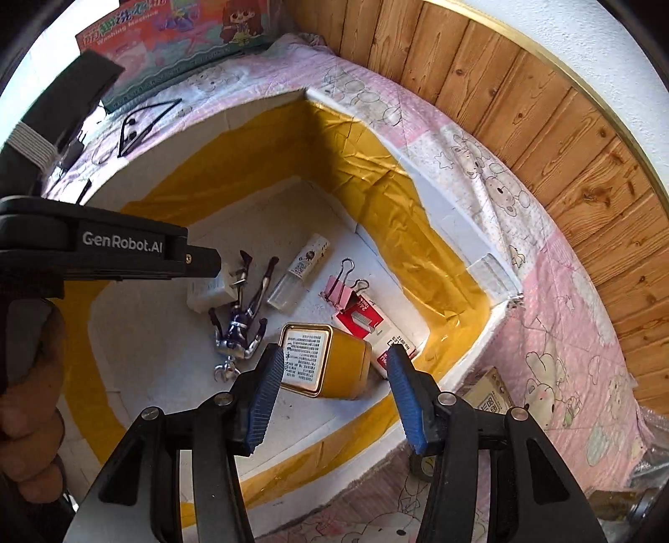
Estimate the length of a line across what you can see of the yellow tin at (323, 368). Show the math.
Actual size ≈ 4.7 cm
Edge pixels: (322, 398), (326, 324)
Size in the image = √((326 − 322)² + (398 − 324)²) = 74 px
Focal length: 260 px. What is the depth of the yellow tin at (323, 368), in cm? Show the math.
Depth = focal length × actual size ÷ size in the image = 260 × 4.7 ÷ 74 = 16.5 cm
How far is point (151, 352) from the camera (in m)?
0.195
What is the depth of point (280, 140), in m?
0.207
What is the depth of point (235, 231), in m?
0.246
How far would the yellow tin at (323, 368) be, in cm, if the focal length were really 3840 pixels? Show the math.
Depth = focal length × actual size ÷ size in the image = 3840 × 4.7 ÷ 74 = 243.9 cm
